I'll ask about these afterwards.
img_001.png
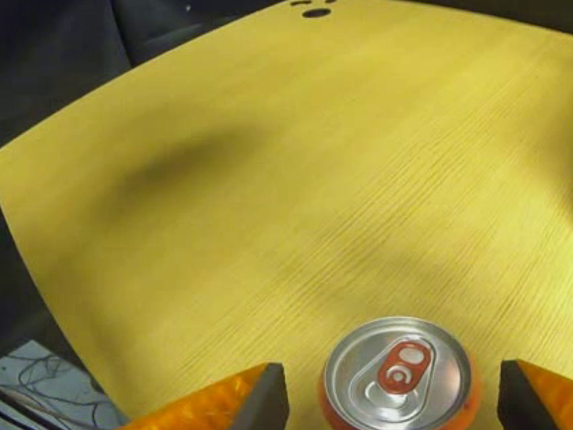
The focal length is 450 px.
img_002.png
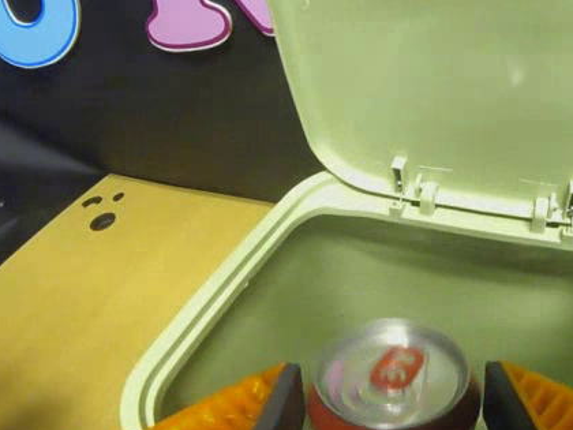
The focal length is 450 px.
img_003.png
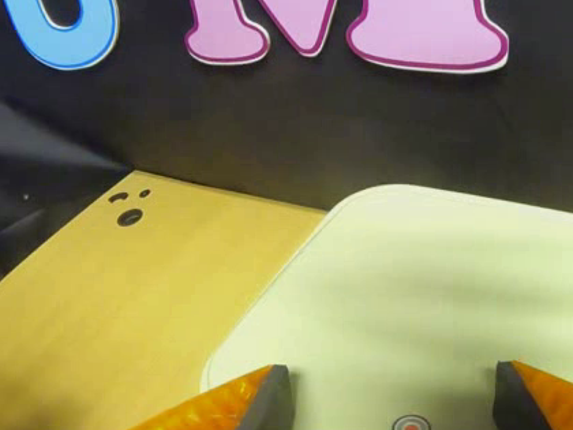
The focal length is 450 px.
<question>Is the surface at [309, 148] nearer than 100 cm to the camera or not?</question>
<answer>Yes</answer>
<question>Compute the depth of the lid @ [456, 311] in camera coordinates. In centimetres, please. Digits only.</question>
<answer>17.1</answer>
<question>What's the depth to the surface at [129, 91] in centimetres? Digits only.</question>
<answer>52.7</answer>
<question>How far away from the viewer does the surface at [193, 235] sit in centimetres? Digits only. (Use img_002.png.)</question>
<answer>57.9</answer>
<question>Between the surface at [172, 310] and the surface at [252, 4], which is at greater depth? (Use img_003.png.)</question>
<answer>surface at [172, 310]</answer>
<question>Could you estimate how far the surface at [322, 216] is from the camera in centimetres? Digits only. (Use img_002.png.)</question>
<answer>21.3</answer>
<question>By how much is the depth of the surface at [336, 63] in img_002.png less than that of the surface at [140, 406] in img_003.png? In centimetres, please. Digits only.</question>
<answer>22.5</answer>
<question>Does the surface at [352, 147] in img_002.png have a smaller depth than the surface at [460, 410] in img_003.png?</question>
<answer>No</answer>
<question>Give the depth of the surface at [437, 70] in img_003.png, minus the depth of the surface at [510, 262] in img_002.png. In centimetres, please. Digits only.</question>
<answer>12.5</answer>
